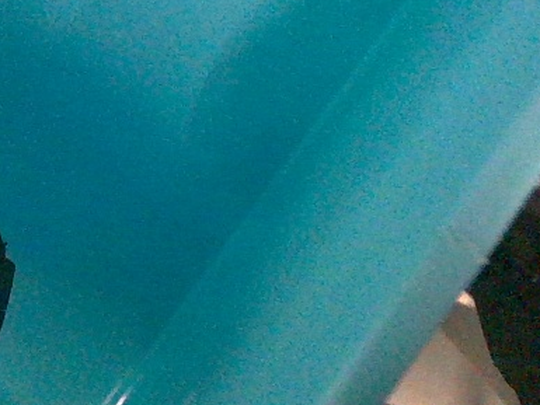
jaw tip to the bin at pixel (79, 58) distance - 8 cm
